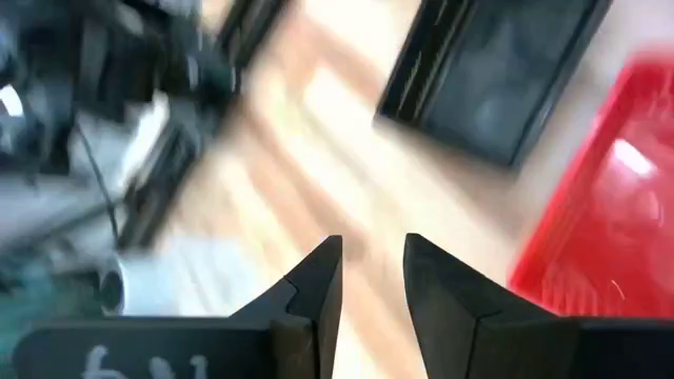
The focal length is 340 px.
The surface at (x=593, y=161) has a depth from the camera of twenty-two centimetres.
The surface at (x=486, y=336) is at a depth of six centimetres.
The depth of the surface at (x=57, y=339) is three centimetres.
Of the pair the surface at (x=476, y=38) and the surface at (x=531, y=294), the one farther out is the surface at (x=476, y=38).
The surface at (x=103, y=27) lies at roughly twenty-nine centimetres from the camera.
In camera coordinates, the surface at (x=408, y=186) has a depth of thirty-four centimetres.
